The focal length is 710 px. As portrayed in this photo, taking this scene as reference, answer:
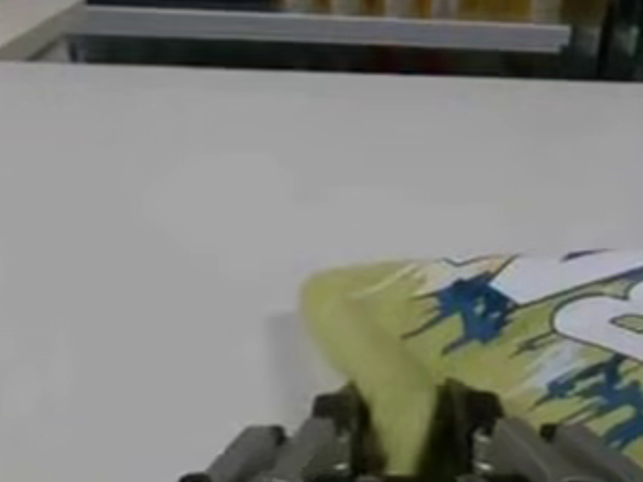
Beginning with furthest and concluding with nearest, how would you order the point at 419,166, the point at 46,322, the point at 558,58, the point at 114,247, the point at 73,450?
the point at 558,58 > the point at 419,166 > the point at 114,247 > the point at 46,322 > the point at 73,450

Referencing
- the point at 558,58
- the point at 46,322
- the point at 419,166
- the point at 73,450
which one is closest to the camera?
the point at 73,450

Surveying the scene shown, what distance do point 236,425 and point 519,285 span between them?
116mm

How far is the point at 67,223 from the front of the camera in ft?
1.133

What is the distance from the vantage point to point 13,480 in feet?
0.691

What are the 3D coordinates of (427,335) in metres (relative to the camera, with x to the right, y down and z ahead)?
(0.040, 0.035, 0.262)

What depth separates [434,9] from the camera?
1022mm

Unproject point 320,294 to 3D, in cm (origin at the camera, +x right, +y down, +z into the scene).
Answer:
(0.0, 2.0, 26.2)

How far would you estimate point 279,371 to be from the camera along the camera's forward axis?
25.4 cm

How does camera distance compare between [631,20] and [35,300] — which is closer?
[35,300]

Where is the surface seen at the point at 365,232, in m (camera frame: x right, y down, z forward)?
(0.022, -0.004, 0.341)

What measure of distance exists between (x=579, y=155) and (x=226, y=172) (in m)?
0.214

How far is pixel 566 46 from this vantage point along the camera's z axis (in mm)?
1027

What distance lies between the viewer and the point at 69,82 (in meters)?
0.513

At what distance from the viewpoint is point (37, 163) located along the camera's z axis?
0.401m

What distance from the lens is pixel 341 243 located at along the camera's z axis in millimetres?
333

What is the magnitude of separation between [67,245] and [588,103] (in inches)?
14.53

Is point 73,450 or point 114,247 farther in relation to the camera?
point 114,247

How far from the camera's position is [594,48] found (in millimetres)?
955

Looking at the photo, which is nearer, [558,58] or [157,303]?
[157,303]

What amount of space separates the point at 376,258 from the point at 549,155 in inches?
6.50

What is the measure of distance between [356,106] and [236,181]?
0.452ft

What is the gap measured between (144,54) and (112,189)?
91.0 centimetres
